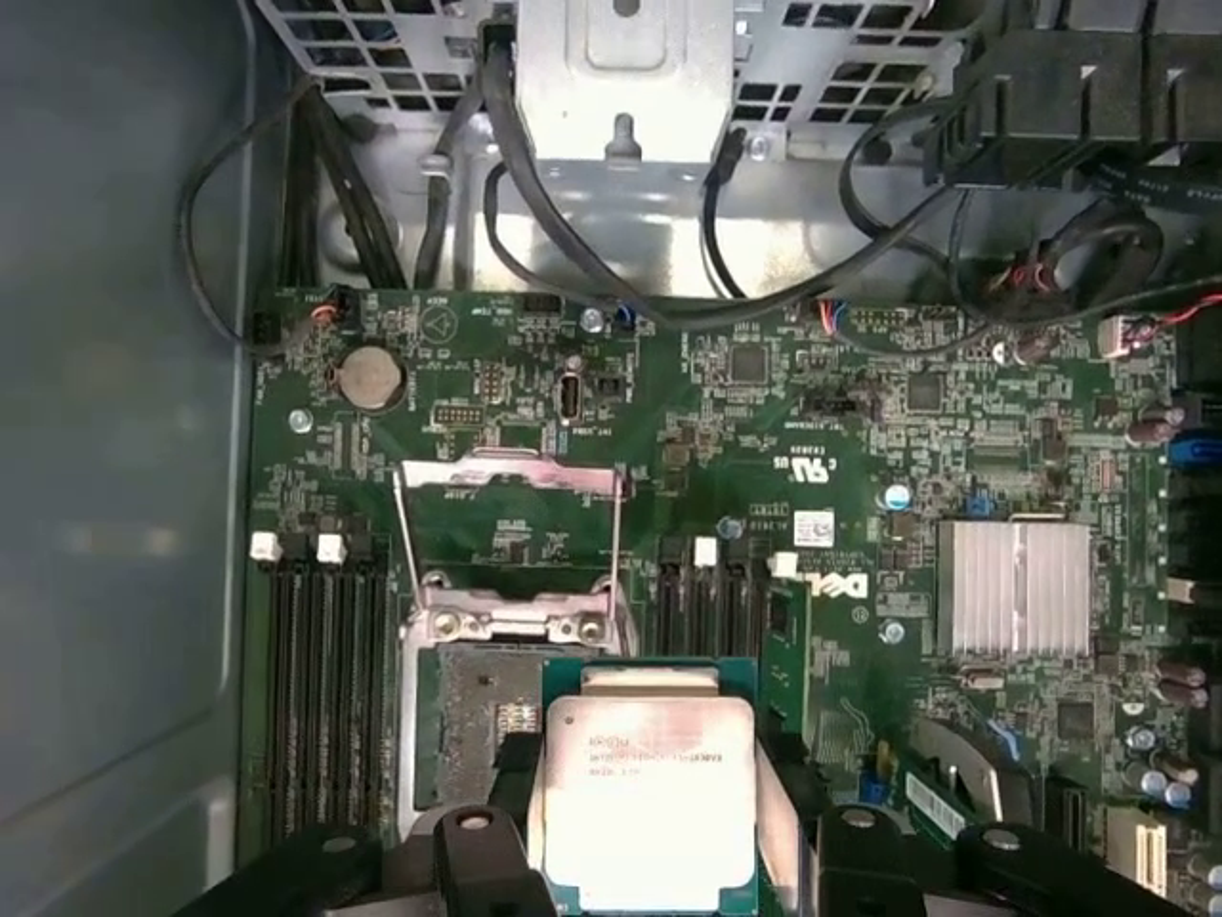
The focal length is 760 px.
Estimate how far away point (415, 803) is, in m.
0.24
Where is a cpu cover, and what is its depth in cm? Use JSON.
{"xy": [512, 616], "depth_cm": 23.7}
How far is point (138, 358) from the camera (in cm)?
19.1
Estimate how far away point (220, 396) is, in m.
0.23
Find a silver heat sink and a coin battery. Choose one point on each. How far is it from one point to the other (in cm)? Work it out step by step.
Silver heat sink: pixel (1016, 583), depth ≈ 23.5 cm
Coin battery: pixel (367, 375), depth ≈ 24.2 cm
Offset across the image ≈ 21.5 cm
Depth offset = 24.2 - 23.5 = 0.7 cm
Total distance = √(offset across the image² + depth offset²) = √(21.5² + 0.7²) = 21.5 cm
